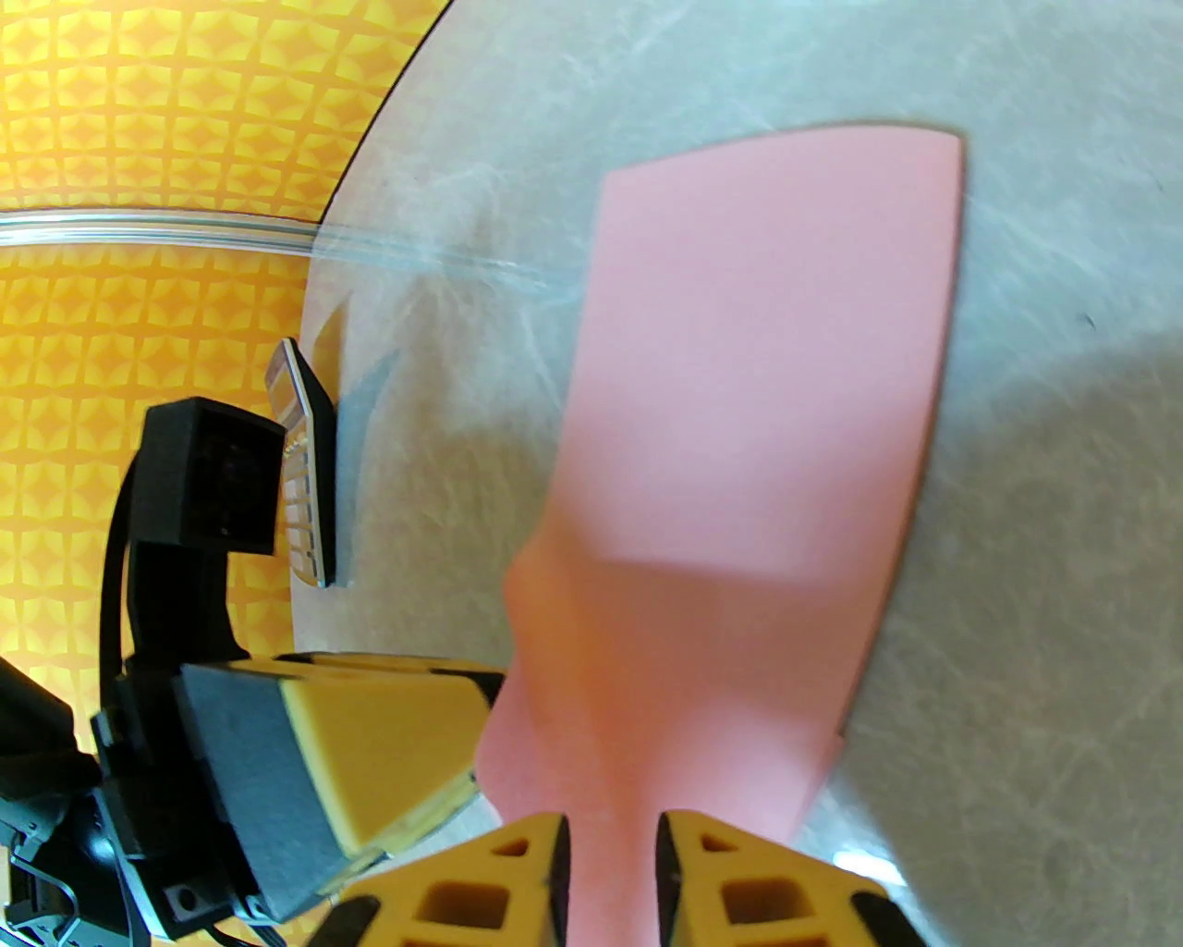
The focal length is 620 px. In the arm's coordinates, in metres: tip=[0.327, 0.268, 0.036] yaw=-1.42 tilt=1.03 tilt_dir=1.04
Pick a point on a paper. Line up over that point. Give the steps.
Paper: at (758, 415)
Spot straight below the gripper: (750, 772)
Gap right in the image ≈ 0.003 m
Gap up in the image ≈ 0.068 m
Image right, in the arm's axes = (cos(yaw), sin(yaw)) = (cos(-1.42), sin(-1.42)) = (0.150, -0.989)
Image up, in the arm's axes = (-sin(yaw), cos(yaw)) = (0.989, 0.150)
Move = gap right · image right + gap up · image up = 0.003 · (0.150, -0.989) + 0.068 · (0.989, 0.150) = (0.068, 0.007) m
Target = tip + move = (0.327, 0.268) + (0.068, 0.007) = (0.395, 0.275) m
Length of the move = √(0.068² + 0.007²) = 0.068 m
Lined up to begin with (within 0.02 m)? 0.068 ≥ 0.02, so no
